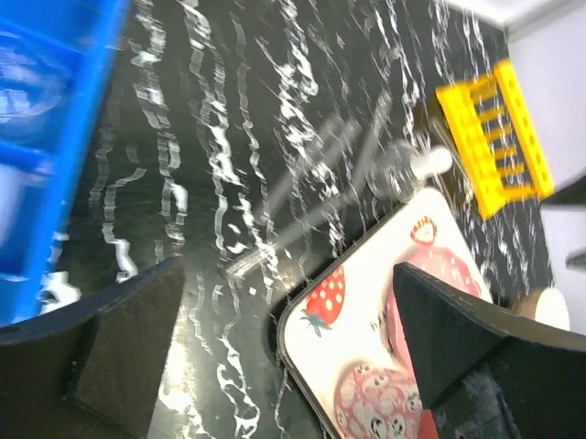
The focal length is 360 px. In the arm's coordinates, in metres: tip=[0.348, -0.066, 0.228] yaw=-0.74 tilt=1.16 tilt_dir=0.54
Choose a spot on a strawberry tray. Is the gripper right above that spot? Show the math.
Strawberry tray: at (342, 347)
Going straight down, the gripper lands at: (164, 282)
Offset right in the picture ≈ 0.210 m
Offset up in the picture ≈ -0.070 m
Picture right, in the arm's axes = (cos(yaw), sin(yaw)) = (cos(-0.74), sin(-0.74)) = (0.738, -0.674)
Picture up, in the arm's axes = (-sin(yaw), cos(yaw)) = (0.674, 0.738)
Move = offset right × picture right + offset up × picture up = 0.210 × (0.738, -0.674) + (-0.070) × (0.674, 0.738) = (0.108, -0.193) m
Target = tip + move = (0.348, -0.066) + (0.108, -0.193) = (0.456, -0.259) m
Length of the move = √(0.108² + (-0.193)²) = 0.221 m
Lined up (within 0.02 m)? 0.221 ≥ 0.02, so no
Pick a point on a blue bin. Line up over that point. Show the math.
Blue bin: at (76, 32)
Going straight down, the gripper lands at: (164, 282)
Offset right in the picture ≈ -0.096 m
Offset up in the picture ≈ 0.214 m
Picture right, in the arm's axes = (cos(yaw), sin(yaw)) = (cos(-0.74), sin(-0.74)) = (0.738, -0.674)
Picture up, in the arm's axes = (-sin(yaw), cos(yaw)) = (0.674, 0.738)
Move = offset right × picture right + offset up × picture up = -0.096 × (0.738, -0.674) + 0.214 × (0.674, 0.738) = (0.073, 0.223) m
Target = tip + move = (0.348, -0.066) + (0.073, 0.223) = (0.421, 0.157) m
Length of the move = √(0.073² + 0.223²) = 0.235 m
Lined up to begin with (within 0.02 m)? 0.235 ≥ 0.02, so no
